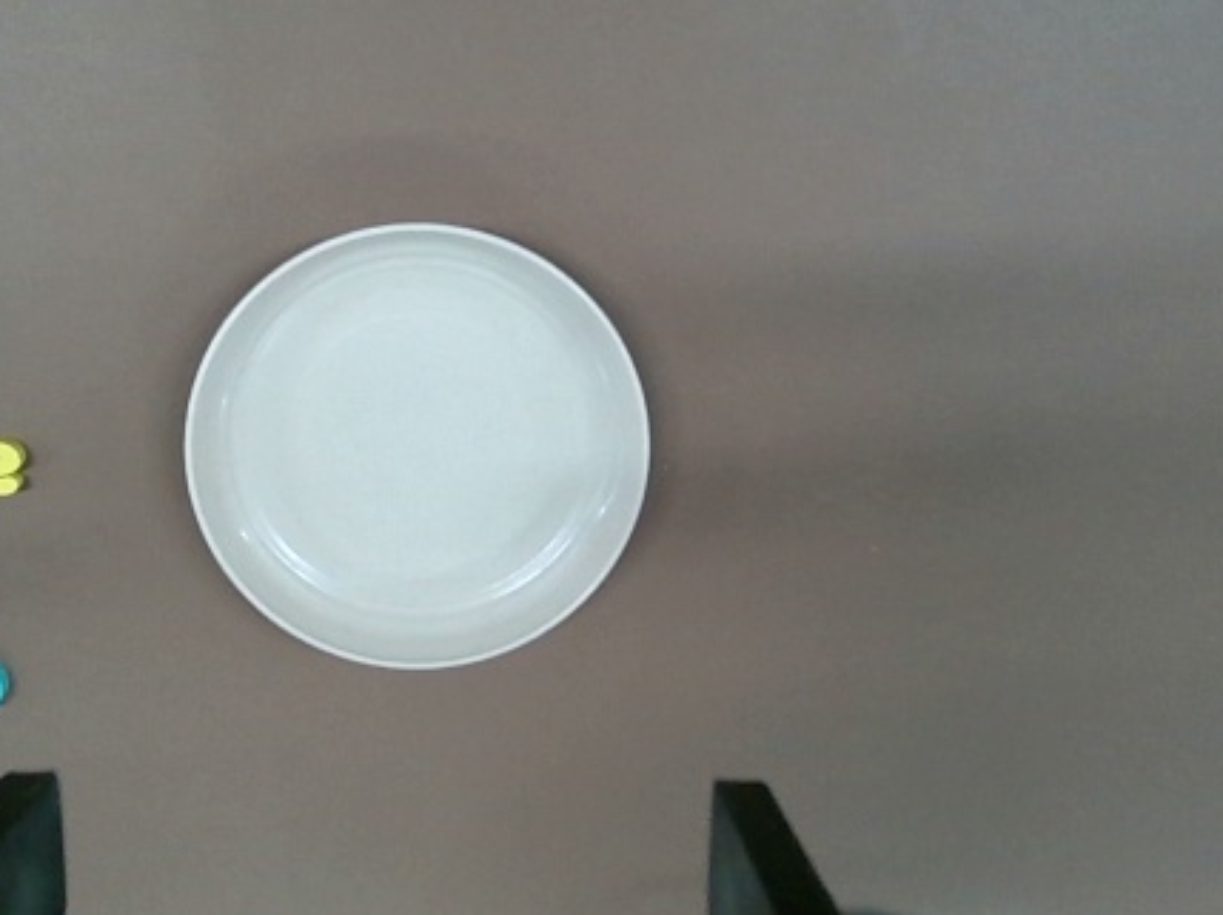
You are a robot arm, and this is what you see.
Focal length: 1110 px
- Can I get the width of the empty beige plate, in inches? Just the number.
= 8
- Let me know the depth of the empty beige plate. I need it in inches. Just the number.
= 19
